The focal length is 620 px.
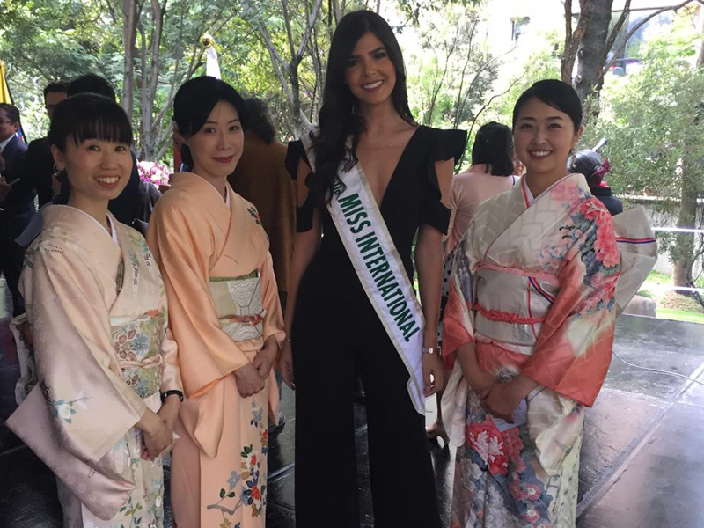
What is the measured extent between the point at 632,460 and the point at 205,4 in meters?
6.97

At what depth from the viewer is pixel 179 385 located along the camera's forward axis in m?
1.77

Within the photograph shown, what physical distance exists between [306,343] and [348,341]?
132mm

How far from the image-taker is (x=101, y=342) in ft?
4.91

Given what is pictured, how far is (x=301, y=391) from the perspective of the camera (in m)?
1.88

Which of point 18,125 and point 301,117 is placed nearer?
point 18,125

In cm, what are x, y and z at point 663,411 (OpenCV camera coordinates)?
(188, 89, 374)

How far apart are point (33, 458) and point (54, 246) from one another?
199 cm

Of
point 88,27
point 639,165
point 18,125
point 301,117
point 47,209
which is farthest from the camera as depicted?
point 88,27

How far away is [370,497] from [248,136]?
181 centimetres

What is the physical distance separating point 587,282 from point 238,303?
1.02 m

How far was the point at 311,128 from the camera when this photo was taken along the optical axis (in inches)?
77.4

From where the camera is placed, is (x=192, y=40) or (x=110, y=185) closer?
(x=110, y=185)

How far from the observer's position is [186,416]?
182cm

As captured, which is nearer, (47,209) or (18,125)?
(47,209)

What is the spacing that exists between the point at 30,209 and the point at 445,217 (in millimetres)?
3366

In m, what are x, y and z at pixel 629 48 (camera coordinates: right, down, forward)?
(7.41, -5.74, 16.53)

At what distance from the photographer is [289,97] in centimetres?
613

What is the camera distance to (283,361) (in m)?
1.97

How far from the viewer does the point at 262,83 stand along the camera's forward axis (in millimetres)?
8344

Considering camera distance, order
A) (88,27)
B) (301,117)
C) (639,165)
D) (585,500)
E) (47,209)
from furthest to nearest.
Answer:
(88,27)
(639,165)
(301,117)
(585,500)
(47,209)

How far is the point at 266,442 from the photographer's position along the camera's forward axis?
80.3 inches

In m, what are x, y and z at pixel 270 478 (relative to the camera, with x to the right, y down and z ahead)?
(-0.37, 0.97, 2.81)
